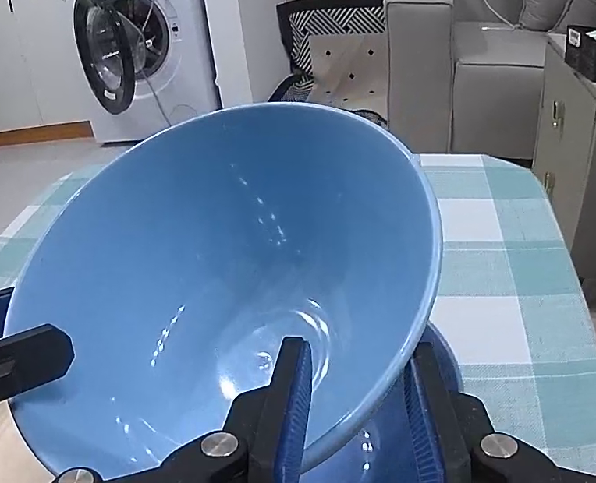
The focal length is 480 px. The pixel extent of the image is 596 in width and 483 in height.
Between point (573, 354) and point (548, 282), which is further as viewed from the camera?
point (548, 282)

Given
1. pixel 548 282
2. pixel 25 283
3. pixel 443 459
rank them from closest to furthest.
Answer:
pixel 443 459, pixel 25 283, pixel 548 282

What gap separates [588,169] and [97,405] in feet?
2.54

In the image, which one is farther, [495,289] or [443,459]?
[495,289]

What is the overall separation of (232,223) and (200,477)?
0.538ft

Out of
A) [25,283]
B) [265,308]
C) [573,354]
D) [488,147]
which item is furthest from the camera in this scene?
[488,147]

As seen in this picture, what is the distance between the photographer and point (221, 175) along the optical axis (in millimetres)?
224

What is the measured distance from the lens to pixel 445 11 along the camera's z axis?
110.9cm

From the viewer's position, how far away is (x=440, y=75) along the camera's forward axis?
1237 mm

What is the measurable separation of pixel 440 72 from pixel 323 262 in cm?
119.1

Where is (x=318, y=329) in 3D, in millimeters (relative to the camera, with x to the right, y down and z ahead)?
(9, 38, 207)

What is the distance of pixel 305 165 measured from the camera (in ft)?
0.68

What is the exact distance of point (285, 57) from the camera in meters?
2.01

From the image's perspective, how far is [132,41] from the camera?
1.47m

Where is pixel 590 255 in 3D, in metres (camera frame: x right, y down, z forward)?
(0.539, 0.027, 0.770)

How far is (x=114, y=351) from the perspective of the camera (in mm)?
202

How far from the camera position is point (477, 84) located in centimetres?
120.7

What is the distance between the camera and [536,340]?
1.088 feet

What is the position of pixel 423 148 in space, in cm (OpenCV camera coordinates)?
(38.0, -28.5, 140.3)

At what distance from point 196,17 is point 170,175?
154.6 cm

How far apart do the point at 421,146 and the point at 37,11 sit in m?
1.73

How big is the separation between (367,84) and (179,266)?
1.99 m
